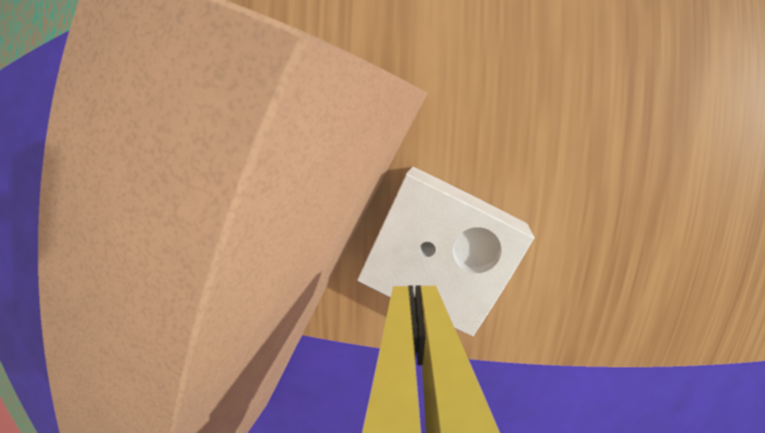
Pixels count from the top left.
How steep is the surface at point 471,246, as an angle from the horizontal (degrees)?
0
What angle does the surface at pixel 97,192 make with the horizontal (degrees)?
0
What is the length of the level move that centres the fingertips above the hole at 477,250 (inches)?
1
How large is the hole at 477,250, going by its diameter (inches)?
1
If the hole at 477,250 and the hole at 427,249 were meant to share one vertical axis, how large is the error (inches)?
1
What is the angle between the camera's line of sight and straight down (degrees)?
19
